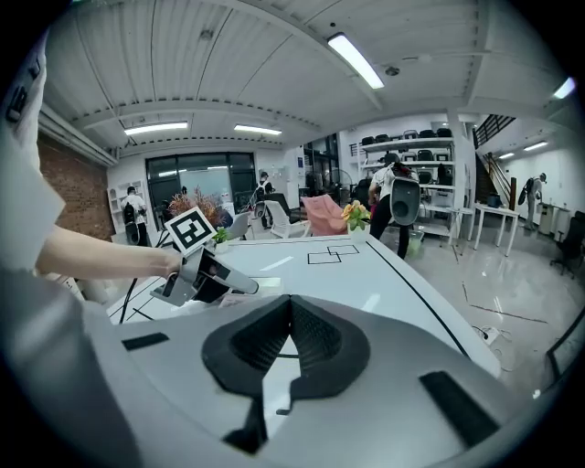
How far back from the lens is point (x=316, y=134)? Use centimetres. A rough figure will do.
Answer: Approximately 374 centimetres.
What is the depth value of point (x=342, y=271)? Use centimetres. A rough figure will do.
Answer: The camera is 33 centimetres from point (x=342, y=271).
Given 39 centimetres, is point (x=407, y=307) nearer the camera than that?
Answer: Yes.
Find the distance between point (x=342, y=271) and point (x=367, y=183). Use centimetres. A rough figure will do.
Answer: Best guess: 276 centimetres.
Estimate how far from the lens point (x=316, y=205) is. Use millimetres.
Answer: 2349 millimetres or so.
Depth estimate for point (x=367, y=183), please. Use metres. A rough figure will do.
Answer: Its depth is about 2.49 metres.
